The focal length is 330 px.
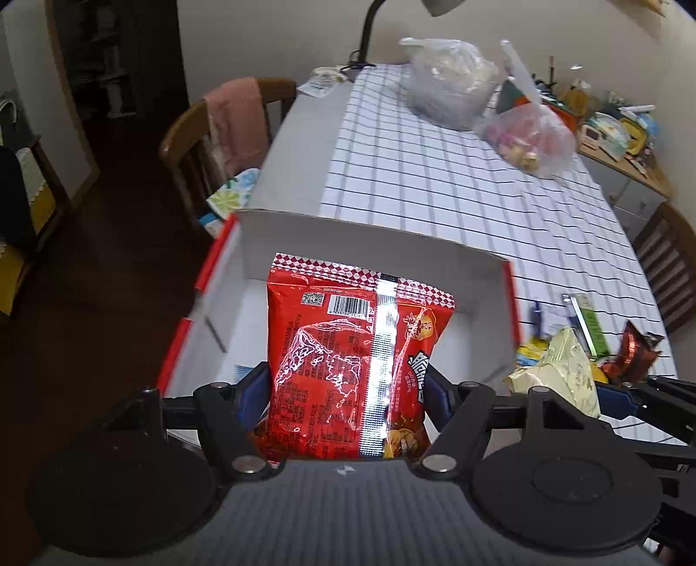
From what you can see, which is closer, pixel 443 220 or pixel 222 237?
pixel 222 237

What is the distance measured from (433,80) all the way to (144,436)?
2.524 ft

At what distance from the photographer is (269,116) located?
83.5cm

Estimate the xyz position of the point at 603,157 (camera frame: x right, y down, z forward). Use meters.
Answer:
(0.818, -0.418, 0.721)

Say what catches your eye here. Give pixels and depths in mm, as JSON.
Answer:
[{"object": "open white box", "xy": [373, 257], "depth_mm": 328}, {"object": "red snack packet", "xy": [343, 361], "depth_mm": 132}]

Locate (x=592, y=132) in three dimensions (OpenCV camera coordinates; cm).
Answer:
(77.5, -49.2, 70.4)

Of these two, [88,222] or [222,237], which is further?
[88,222]

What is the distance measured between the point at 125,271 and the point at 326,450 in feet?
4.830

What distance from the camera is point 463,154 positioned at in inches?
23.60

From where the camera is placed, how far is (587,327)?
0.364m

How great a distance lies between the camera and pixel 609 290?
437 mm

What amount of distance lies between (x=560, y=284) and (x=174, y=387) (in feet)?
1.707

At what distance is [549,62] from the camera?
73.8 cm

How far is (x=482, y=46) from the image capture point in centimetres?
76.2

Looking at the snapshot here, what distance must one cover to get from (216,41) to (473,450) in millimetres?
1217

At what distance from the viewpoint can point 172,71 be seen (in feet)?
6.589

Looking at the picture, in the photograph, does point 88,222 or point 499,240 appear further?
point 88,222

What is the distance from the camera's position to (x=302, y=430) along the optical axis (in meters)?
0.116
